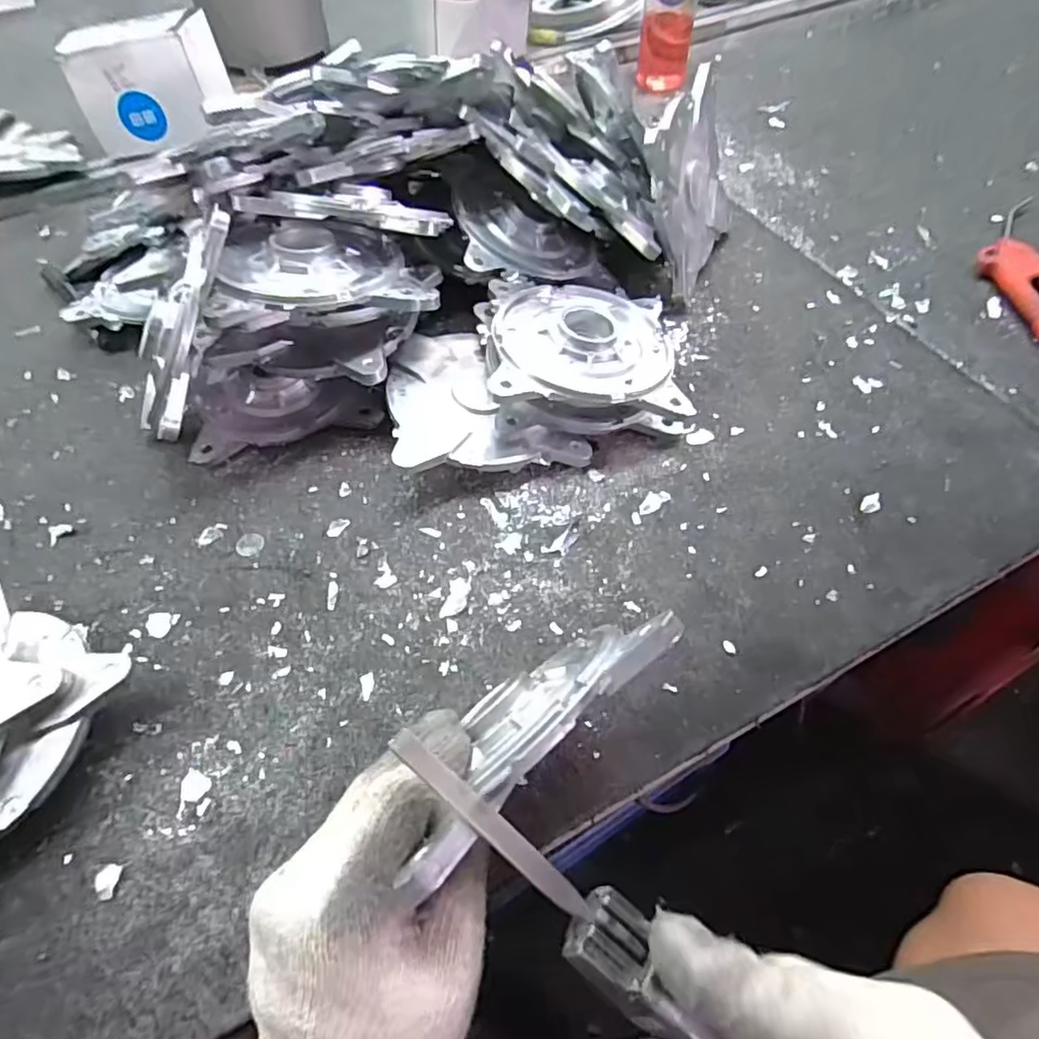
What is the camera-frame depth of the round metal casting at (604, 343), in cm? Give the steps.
Edge pixels: (487, 336), (674, 354)
Actual size across the line of sight ≈ 14.5 cm
Apparent size = √((674 − 487)² + (354 − 336)²) = 188 px
Focal length ≈ 630 px
Distance from the camera = focal length × actual size ÷ apparent size = 630 × 14.5 ÷ 188 = 48.6 cm
